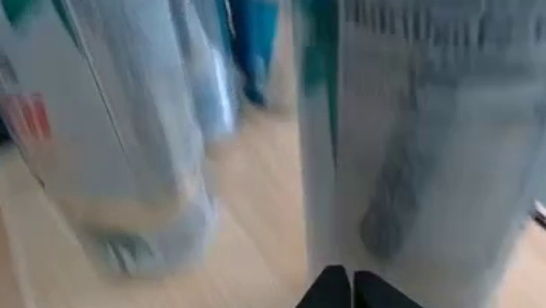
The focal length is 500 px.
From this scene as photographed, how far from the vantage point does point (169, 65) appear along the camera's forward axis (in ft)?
0.508

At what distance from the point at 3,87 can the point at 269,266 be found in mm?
111

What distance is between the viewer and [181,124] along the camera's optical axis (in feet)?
0.552

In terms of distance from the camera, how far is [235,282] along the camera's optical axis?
0.641ft

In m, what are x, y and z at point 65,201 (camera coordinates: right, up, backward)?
(-0.068, -0.016, -0.170)

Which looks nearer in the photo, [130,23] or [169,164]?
[130,23]

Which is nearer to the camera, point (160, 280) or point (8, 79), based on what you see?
point (8, 79)

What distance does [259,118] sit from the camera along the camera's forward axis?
0.876ft

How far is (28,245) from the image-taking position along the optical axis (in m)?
0.217

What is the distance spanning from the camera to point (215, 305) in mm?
188

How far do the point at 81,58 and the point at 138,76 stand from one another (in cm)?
1.6

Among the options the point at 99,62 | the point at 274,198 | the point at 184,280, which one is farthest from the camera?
the point at 274,198

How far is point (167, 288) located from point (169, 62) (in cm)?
9.0

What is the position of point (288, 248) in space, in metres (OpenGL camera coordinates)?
(0.007, -0.039, -0.206)

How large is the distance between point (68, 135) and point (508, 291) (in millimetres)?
162

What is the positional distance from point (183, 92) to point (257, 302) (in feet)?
0.270

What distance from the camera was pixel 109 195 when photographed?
0.536ft

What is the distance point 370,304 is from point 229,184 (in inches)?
6.18

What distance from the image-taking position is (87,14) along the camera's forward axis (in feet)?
0.416

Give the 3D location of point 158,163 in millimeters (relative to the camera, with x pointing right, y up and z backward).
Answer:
(-36, -3, -163)

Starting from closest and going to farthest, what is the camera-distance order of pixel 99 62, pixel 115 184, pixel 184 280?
pixel 99 62 → pixel 115 184 → pixel 184 280

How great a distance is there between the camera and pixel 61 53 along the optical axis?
130mm
